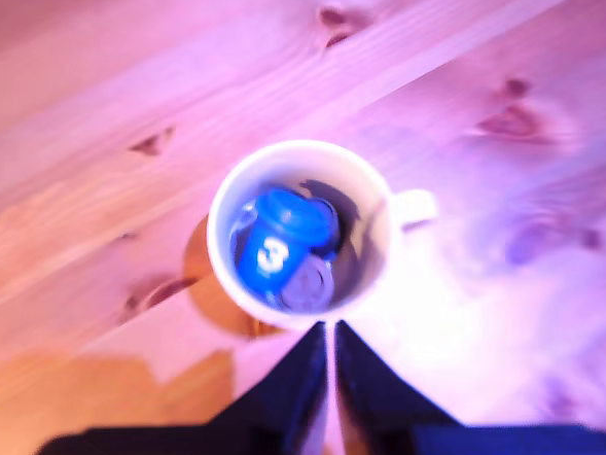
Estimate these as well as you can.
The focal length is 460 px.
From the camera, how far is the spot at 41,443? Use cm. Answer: In this image, the depth of the spot at 41,443 is roughly 30.1 cm.
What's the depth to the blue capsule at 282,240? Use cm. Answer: The blue capsule at 282,240 appears at a camera distance of 28.0 cm.
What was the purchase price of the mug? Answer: The price of the mug cannot be determined from the photo.
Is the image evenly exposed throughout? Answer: No, the area on the right is overexposed and washed out by bright light.
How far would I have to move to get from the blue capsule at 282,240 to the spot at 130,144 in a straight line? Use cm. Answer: In the real scene, the blue capsule at 282,240 and the spot at 130,144 are separated by 16.6 cm, point to point.
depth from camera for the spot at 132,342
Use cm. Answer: Measured from the camera, the spot at 132,342 is 32.2 cm away.
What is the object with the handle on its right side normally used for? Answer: Holding hot drinks
